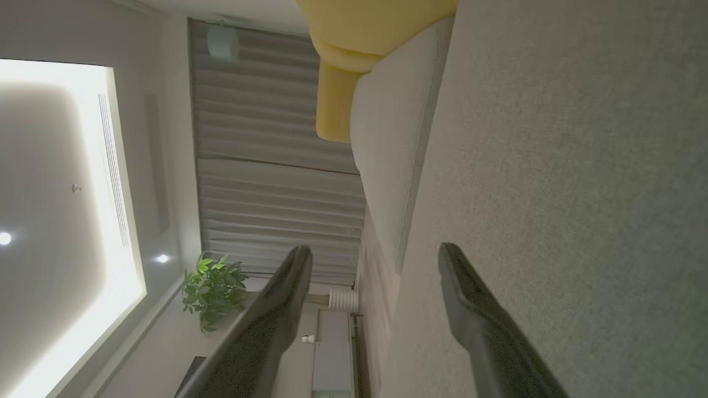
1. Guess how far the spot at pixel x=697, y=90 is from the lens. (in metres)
0.1
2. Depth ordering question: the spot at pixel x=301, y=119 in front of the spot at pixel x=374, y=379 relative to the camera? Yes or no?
no
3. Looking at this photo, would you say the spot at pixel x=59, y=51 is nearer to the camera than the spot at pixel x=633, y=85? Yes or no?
no
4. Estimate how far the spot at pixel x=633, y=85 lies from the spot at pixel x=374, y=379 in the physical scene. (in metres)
2.7
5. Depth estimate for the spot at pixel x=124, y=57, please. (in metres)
3.0
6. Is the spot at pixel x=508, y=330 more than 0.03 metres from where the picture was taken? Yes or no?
yes
